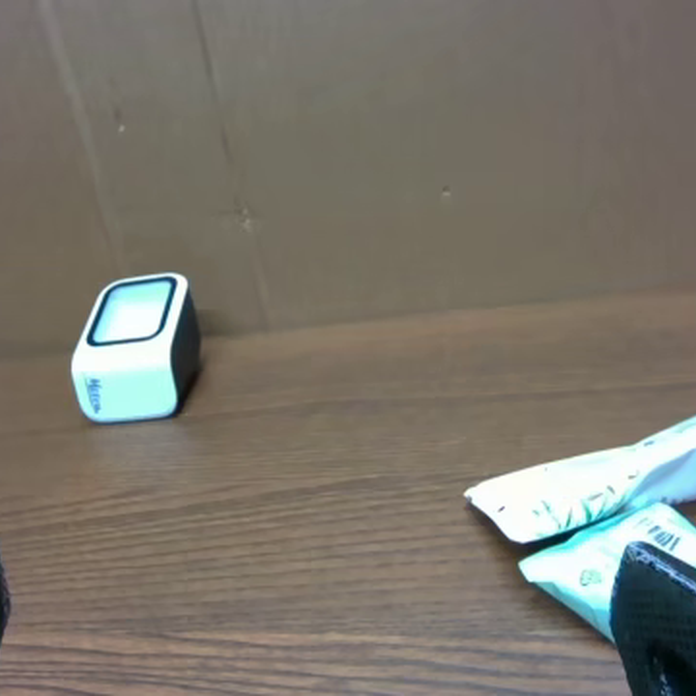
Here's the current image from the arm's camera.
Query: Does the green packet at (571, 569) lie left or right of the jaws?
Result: right
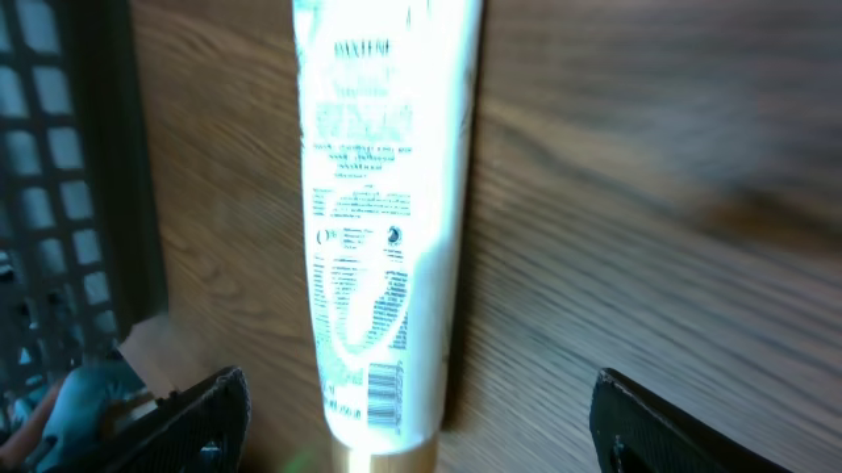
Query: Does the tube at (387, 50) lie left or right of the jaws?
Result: left
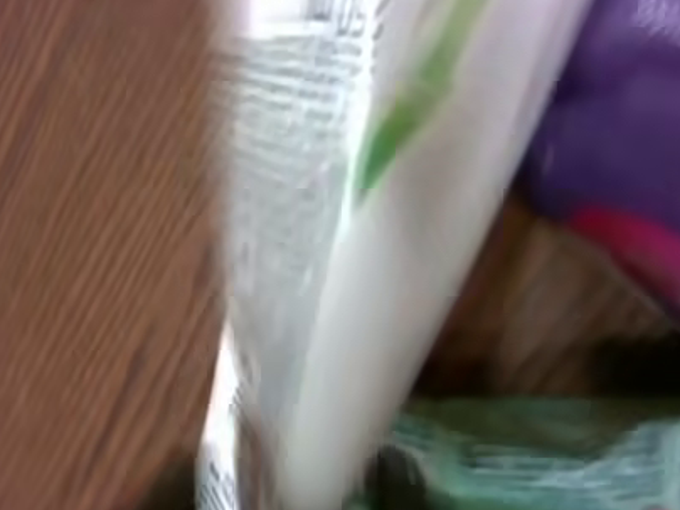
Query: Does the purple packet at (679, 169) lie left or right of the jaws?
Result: right
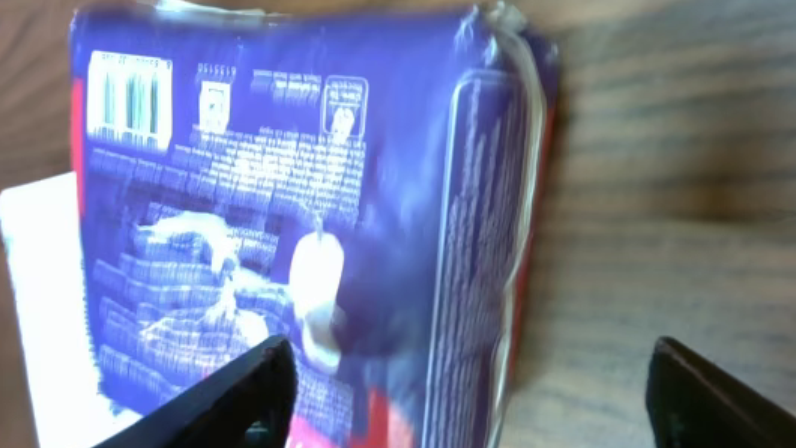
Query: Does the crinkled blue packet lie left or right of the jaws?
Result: left
